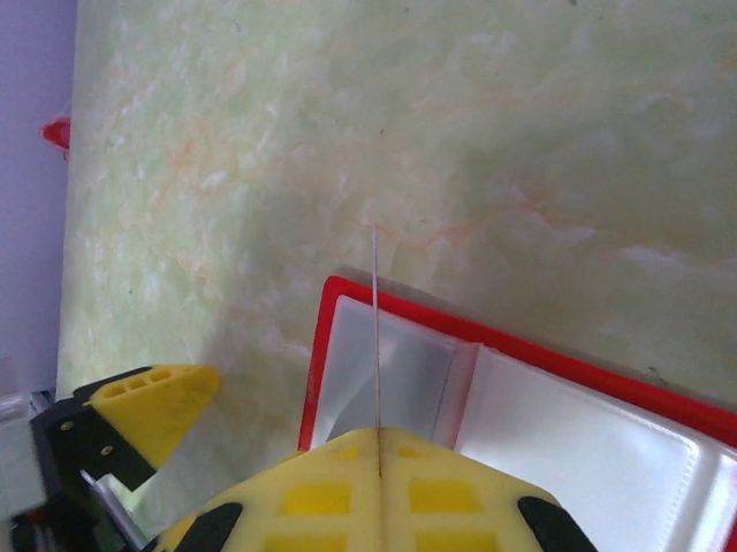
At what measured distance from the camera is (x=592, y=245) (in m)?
0.131

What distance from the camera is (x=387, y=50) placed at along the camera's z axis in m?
0.183

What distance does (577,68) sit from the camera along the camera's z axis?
0.441 ft

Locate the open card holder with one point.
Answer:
(517, 403)

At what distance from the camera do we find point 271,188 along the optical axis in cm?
23.3

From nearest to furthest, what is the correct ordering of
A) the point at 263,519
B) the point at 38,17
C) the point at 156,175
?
the point at 263,519 → the point at 156,175 → the point at 38,17

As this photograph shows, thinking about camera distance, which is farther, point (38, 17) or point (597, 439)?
point (38, 17)

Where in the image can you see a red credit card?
[375,332]

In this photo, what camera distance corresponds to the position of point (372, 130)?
18.8 cm

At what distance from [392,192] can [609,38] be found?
88mm

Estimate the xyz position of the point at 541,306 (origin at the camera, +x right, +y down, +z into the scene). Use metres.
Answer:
(0.054, 0.009, 0.141)

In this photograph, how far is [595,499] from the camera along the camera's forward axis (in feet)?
0.414

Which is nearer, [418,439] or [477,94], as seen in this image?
[418,439]

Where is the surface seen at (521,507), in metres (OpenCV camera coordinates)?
(0.021, 0.032, 0.061)

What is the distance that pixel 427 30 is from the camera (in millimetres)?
170

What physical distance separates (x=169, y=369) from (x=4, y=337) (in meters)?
0.419

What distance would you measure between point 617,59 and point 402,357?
11.6 centimetres

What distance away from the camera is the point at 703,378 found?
0.114m

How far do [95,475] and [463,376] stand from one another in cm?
20.2
